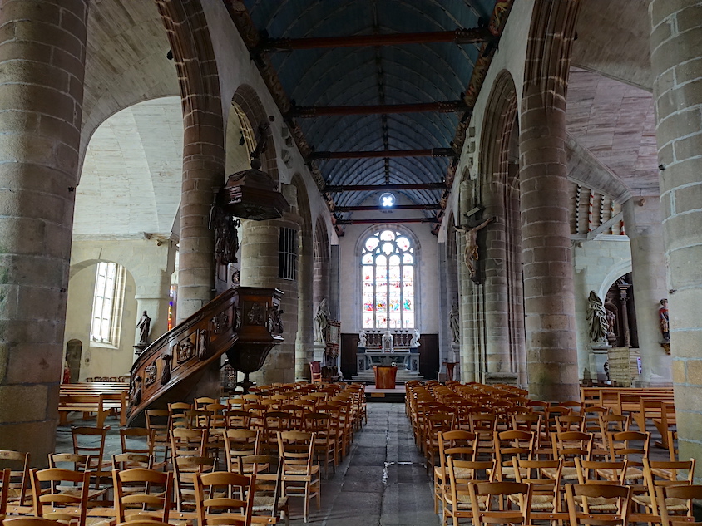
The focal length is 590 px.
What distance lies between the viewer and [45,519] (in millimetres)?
2262

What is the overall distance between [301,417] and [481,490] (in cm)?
349

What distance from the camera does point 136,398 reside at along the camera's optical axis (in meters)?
8.11

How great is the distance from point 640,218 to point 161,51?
11675mm

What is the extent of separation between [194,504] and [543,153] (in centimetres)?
713

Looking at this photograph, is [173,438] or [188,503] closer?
[188,503]

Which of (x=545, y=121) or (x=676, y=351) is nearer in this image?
(x=676, y=351)

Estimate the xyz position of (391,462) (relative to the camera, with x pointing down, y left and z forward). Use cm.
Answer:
(234, -47, 691)

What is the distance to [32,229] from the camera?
5.02 meters

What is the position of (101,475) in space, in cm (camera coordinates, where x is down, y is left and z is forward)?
(142, 167, 395)

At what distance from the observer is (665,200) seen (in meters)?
4.73

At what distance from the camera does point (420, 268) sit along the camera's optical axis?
3037 centimetres

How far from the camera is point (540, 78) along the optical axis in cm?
939

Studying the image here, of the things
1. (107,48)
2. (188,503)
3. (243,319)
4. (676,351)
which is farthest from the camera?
(107,48)

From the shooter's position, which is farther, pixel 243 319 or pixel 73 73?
pixel 243 319

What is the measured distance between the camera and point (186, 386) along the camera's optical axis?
323 inches

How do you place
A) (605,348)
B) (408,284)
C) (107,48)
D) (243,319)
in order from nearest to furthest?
1. (243,319)
2. (107,48)
3. (605,348)
4. (408,284)

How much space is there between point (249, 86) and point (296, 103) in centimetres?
385

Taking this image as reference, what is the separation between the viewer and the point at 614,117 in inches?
520

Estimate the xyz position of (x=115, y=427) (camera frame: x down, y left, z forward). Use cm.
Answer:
(272, 390, 979)

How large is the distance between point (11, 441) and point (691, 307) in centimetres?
535

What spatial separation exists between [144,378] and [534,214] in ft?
20.0

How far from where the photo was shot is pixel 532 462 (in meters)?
3.39
